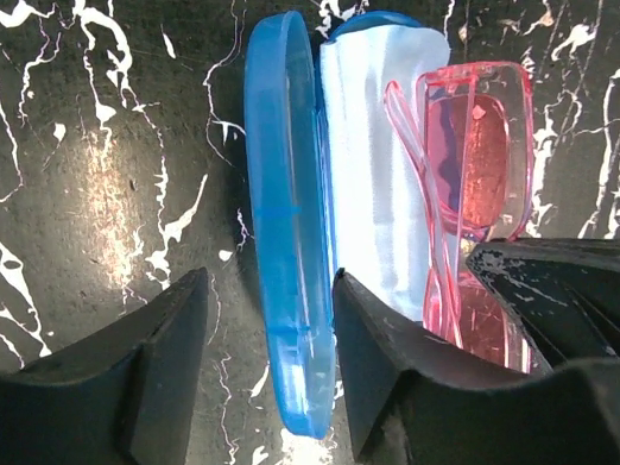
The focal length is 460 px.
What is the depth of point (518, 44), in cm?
20.9
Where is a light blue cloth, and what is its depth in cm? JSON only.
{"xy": [380, 169], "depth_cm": 18.5}
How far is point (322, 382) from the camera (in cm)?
18.0
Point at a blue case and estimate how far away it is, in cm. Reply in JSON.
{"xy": [291, 228], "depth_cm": 14.3}
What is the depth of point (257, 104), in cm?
13.7
